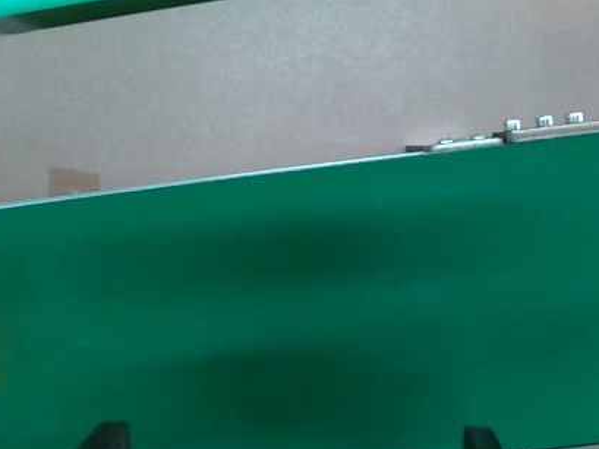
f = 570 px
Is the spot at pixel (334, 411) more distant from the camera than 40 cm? No.
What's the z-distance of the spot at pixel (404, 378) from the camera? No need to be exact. Approx. 26 cm.
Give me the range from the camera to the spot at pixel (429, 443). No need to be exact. Approx. 27 cm.
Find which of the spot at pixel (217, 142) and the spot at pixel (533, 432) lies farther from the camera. The spot at pixel (217, 142).
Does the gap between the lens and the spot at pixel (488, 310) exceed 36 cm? No.
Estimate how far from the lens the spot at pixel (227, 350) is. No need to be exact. Approx. 27 cm.
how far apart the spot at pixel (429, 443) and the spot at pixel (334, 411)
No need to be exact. Approx. 5 cm.
